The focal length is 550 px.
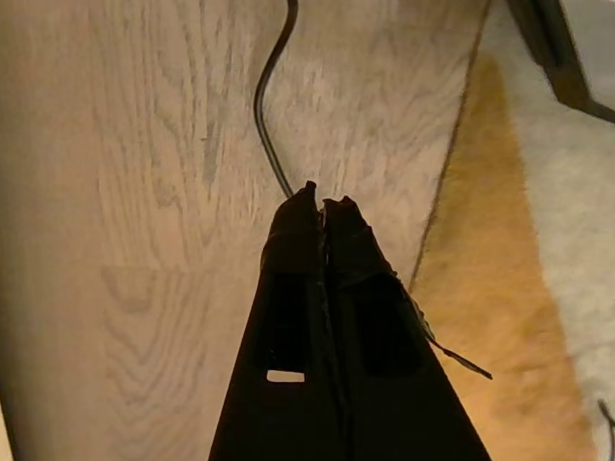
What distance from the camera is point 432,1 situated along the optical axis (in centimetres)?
48.4

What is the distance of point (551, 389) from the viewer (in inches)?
29.12

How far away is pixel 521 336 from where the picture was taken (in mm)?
690

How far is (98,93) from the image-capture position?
1.625 ft

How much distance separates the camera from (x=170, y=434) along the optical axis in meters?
0.74

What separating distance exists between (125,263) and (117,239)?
0.03 m

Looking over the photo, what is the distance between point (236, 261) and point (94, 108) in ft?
0.71

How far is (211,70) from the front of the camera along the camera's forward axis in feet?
1.63

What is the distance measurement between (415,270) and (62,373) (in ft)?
1.47

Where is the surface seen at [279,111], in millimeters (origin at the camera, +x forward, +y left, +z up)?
(522, 28, 113)

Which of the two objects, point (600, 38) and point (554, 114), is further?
point (554, 114)

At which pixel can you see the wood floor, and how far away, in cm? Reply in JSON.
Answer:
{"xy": [127, 205], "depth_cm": 55.7}

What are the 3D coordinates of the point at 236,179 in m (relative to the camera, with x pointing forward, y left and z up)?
(0.555, 0.073, 0.052)

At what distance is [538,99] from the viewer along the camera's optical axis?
53.7 cm

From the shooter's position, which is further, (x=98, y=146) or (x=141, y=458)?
(x=141, y=458)

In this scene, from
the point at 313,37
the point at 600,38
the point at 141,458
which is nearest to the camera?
the point at 600,38

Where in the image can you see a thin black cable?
[273, 59]

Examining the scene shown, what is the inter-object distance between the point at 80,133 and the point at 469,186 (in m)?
0.39

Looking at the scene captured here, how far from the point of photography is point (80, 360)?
0.66 meters
